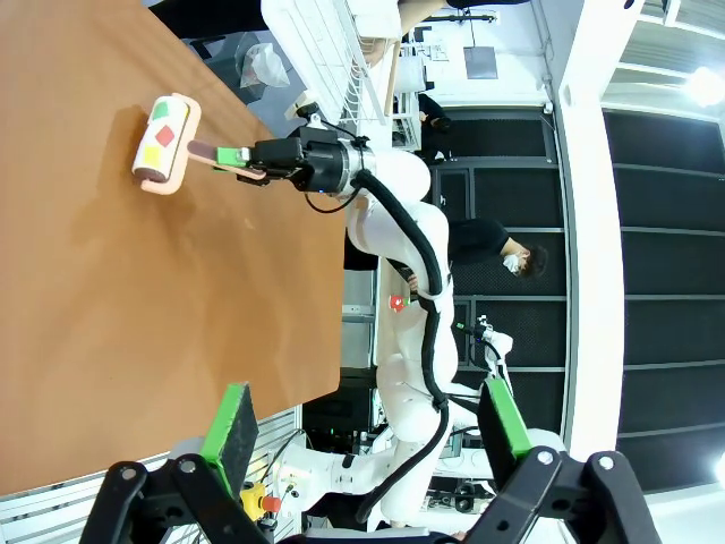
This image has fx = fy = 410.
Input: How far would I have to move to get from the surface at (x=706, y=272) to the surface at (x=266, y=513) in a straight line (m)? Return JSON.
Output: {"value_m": 4.46}
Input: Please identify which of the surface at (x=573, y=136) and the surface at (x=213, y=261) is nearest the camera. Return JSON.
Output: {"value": "surface at (x=213, y=261)"}
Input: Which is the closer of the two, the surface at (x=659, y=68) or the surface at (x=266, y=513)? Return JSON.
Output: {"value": "surface at (x=266, y=513)"}
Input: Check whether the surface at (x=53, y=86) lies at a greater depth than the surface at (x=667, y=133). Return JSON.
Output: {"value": false}
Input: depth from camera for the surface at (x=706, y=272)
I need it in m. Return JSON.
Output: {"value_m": 3.16}
